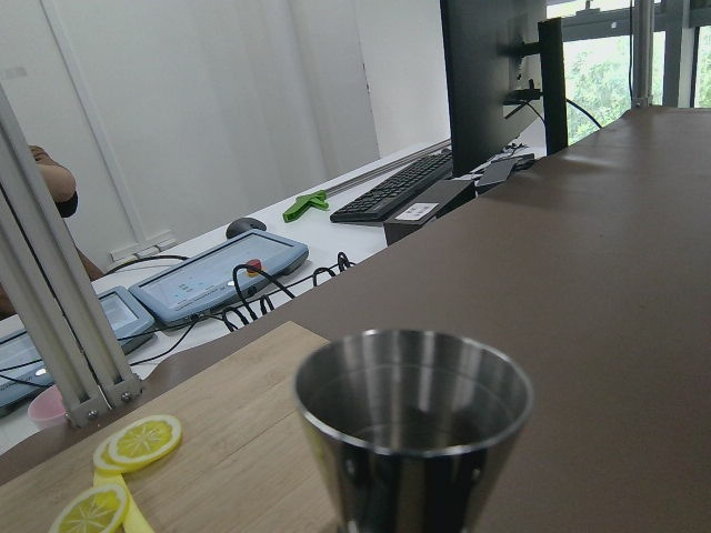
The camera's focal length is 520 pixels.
Question: Pixel (533,99) and pixel (16,375): which is further from the camera?
Answer: pixel (533,99)

Question: Say how much deeper pixel (100,131) sits than pixel (542,202).
Answer: about 1.43 metres

Question: What depth does the camera see pixel (129,185) at?
Answer: about 2.35 metres

Question: For the log: distance between pixel (533,99) and pixel (100,131)?
Answer: about 1.89 metres

